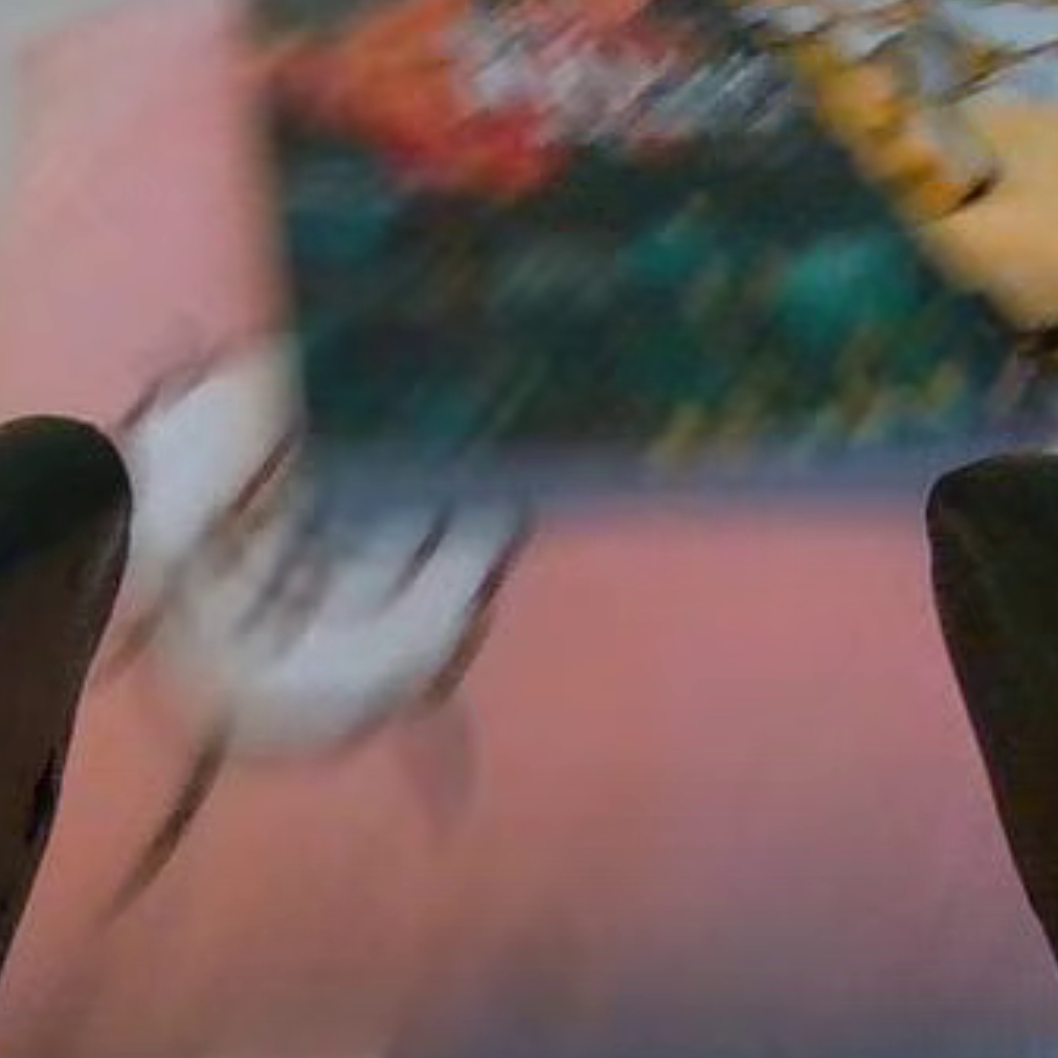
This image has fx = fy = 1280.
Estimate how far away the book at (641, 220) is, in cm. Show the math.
Actual size ≈ 13.4 cm
Opposite edges: (284, 237), (892, 209)
Size in the image = √((892 - 284)² + (237 - 209)²) = 609 px
Depth = focal length × actual size / size in the image = 1280 × 13.4 / 609 = 28.2 cm
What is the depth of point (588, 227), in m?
0.27
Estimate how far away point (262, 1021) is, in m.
0.18
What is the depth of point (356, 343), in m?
0.24
